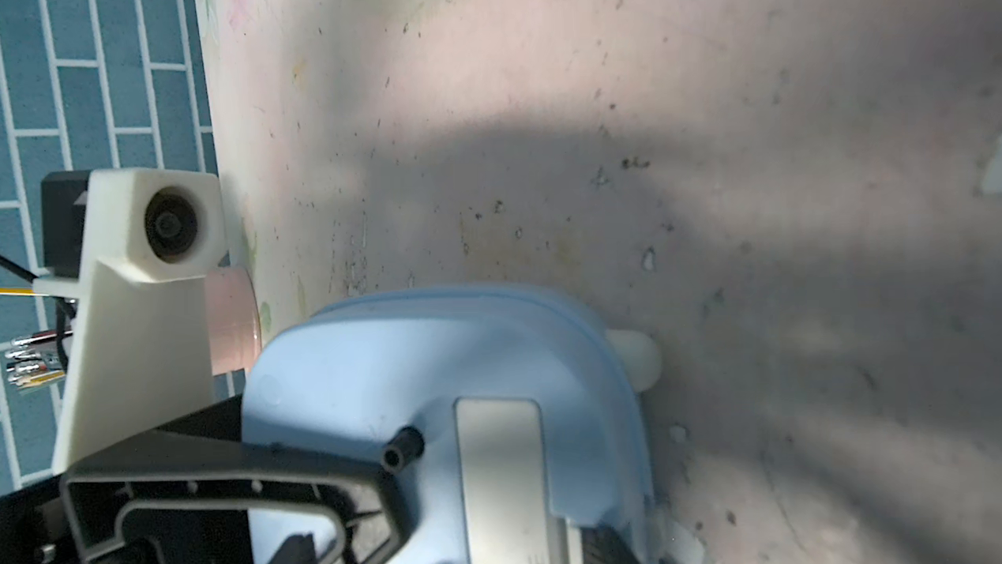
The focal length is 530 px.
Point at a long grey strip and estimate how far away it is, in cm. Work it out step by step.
Pixel: (506, 539)
Endpoints: (469, 557), (560, 548)
Apparent size = √((560 − 469)² + (557 − 548)²) = 91 px
Real size ≈ 1.7 cm
Distance = focal length × real size / apparent size = 530 × 1.7 / 91 = 9.9 cm
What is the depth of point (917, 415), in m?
0.080
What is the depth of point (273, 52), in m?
0.324
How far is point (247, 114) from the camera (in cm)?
39.8
